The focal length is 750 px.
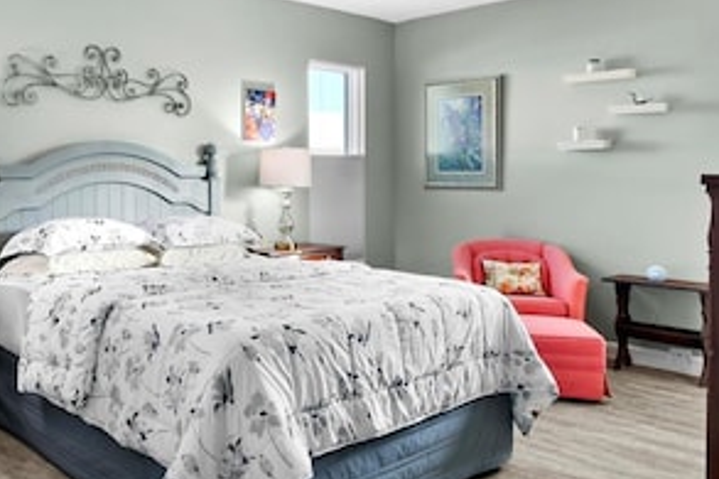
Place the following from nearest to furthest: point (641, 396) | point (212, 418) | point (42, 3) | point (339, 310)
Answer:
1. point (212, 418)
2. point (339, 310)
3. point (42, 3)
4. point (641, 396)

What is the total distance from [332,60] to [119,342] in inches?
159

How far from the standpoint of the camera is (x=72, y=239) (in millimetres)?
3986

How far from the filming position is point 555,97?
6.07 m

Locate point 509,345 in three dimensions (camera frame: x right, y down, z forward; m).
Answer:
(0.66, 0.47, 3.75)

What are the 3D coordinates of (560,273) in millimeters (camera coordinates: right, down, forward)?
(1369, 208, 5705)

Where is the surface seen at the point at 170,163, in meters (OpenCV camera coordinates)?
(-1.32, -0.53, 5.01)

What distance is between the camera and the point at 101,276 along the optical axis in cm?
373

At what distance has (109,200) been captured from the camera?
15.2ft

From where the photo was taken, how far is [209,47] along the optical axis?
5.33 meters

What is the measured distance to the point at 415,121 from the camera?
6887 millimetres

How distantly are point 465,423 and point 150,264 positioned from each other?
1.95 metres

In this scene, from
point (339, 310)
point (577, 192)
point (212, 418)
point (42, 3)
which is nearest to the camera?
point (212, 418)

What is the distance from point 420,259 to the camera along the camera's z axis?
6.98m

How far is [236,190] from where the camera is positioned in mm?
5651

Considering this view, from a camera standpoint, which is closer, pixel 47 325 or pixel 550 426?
pixel 47 325

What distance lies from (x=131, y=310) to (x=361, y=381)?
3.17 feet

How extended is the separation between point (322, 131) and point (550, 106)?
1841 mm

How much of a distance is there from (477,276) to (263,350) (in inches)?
137

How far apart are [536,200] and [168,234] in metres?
3.07

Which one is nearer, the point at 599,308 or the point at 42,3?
the point at 42,3

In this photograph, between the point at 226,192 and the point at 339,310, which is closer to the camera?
the point at 339,310

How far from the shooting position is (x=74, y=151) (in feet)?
14.5
